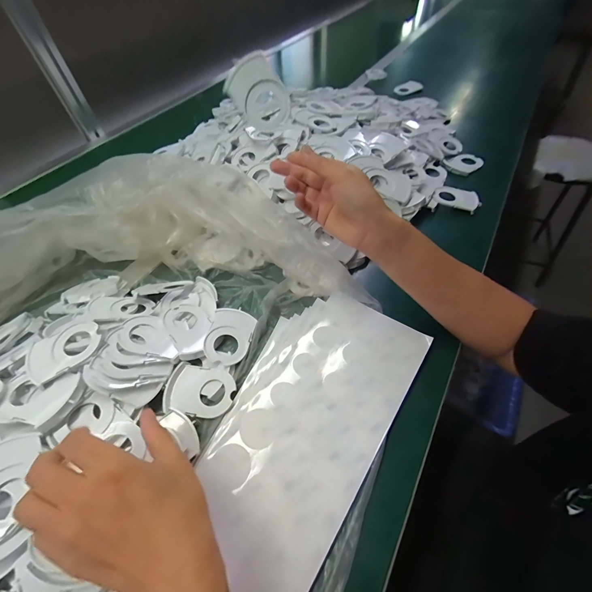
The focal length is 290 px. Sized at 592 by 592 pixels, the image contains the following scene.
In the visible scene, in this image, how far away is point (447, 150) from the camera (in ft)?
2.04

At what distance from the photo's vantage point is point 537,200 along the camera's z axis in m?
1.30

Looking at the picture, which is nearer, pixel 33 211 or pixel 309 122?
pixel 33 211

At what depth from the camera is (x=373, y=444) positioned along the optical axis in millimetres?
293

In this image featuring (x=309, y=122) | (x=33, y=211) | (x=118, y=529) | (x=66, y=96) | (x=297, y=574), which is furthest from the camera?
(x=66, y=96)

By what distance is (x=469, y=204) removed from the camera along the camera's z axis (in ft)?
1.64

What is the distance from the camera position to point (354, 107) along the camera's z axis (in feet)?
1.80

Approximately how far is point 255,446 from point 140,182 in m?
0.37

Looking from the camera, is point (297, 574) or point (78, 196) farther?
point (78, 196)

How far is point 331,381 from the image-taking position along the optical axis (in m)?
0.33

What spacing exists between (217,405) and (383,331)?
0.709 ft

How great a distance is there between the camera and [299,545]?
0.25 m

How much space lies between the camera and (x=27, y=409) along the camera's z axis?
0.29m

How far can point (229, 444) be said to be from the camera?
298 millimetres

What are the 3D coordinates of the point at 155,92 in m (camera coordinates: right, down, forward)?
(-1.041, -1.502, 2.141)

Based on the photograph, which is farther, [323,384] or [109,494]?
[323,384]

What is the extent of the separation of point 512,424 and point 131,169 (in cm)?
107.6

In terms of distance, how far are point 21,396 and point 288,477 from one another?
297 millimetres

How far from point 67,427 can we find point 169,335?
129mm

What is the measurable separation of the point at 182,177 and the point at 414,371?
1.297ft

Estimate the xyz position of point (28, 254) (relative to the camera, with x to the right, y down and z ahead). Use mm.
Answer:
(-361, -56, 390)

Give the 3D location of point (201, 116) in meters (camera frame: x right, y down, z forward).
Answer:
(-0.252, -0.481, 0.775)

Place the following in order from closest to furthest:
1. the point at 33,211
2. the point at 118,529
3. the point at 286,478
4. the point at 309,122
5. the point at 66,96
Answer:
the point at 118,529 → the point at 286,478 → the point at 33,211 → the point at 309,122 → the point at 66,96
